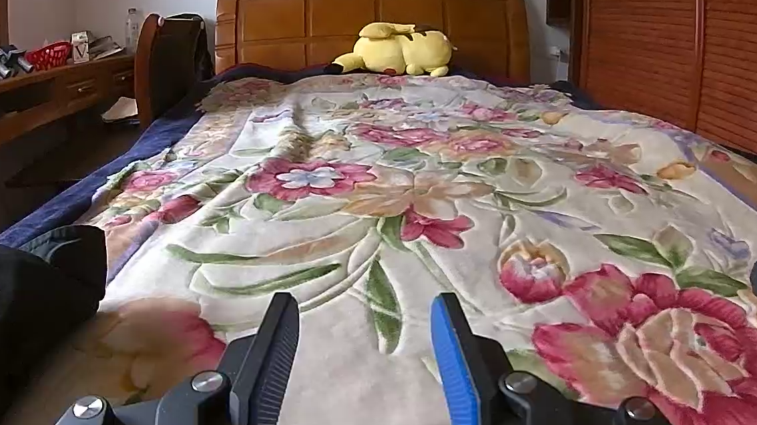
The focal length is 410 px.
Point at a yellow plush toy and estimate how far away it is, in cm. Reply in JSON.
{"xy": [395, 49], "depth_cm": 155.0}
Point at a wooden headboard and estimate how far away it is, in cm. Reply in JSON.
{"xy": [295, 22], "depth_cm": 171.9}
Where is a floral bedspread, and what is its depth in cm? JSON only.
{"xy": [599, 241], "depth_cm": 45.9}
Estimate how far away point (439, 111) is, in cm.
123.1
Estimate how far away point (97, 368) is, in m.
0.27
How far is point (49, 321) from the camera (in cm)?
28.0
